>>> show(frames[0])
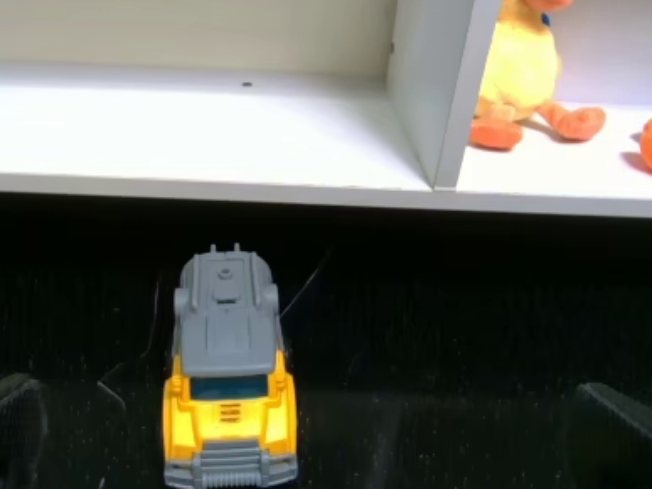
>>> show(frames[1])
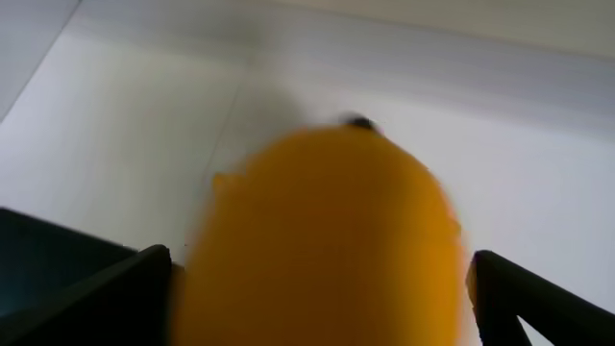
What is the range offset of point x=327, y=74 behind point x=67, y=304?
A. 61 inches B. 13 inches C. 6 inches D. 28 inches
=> C
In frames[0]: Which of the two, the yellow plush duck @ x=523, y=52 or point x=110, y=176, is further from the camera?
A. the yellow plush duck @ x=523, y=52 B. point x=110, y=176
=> A
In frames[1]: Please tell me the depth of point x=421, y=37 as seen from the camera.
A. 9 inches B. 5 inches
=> A
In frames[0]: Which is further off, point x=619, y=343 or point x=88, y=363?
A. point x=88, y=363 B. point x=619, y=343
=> B
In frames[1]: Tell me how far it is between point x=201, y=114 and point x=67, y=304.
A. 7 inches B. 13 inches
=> A
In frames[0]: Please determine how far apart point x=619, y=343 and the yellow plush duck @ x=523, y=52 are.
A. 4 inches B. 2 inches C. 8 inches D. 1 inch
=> C
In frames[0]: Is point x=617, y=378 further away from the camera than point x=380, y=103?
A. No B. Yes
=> A
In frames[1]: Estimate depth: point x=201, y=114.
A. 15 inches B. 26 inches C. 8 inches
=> C
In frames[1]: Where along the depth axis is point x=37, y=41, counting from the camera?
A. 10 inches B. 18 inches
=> A
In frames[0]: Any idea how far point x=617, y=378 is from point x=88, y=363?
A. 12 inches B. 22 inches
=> A
